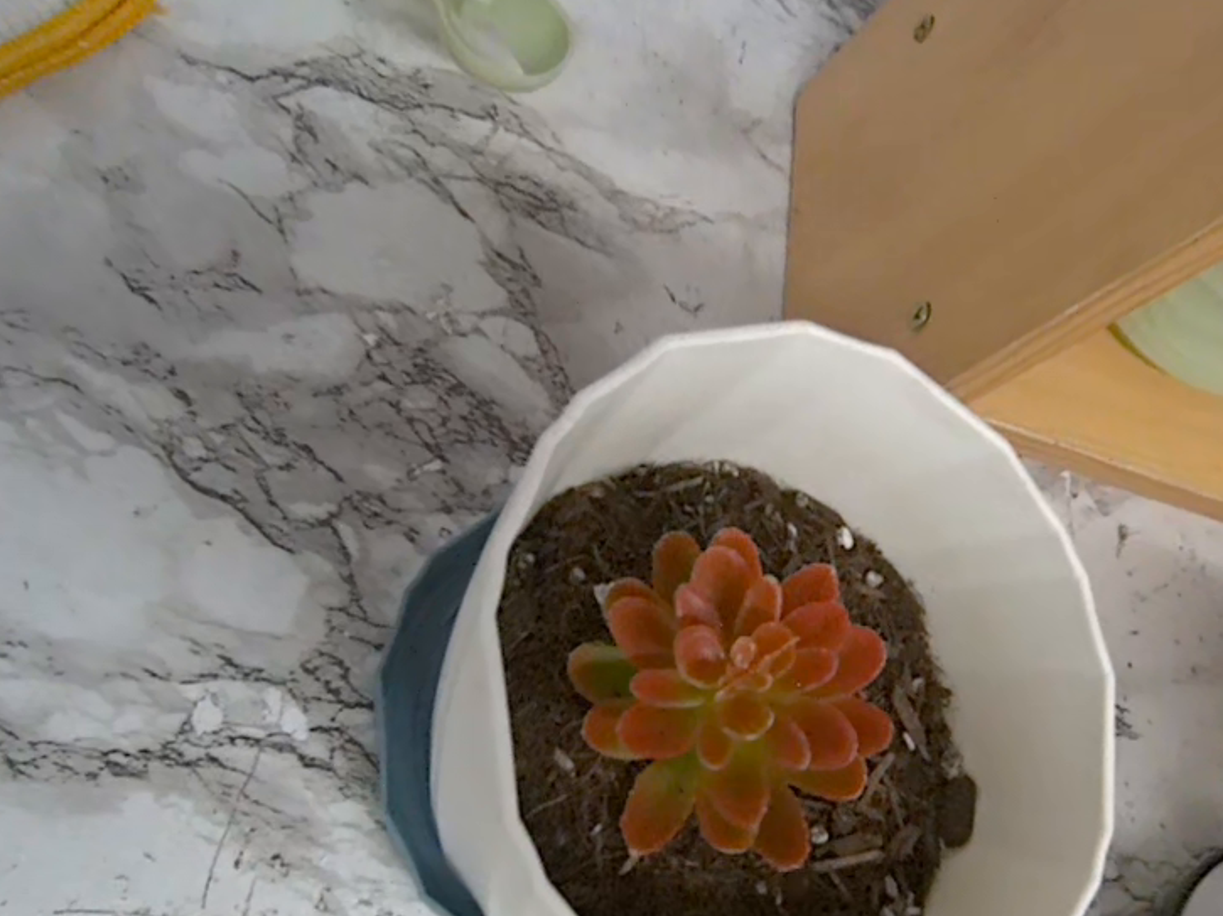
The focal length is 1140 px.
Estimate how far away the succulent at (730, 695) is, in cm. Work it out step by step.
Actual size ~ 6.1 cm
Endpoints: (725, 530), (735, 852)
Size in the image = sqrt((735 - 725)**2 + (852 - 530)**2) = 322 px
Depth = focal length * actual size / size in the image = 1140 * 6.1 / 322 = 21.6 cm
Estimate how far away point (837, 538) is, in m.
0.284
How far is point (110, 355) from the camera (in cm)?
28.8
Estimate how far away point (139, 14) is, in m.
0.306
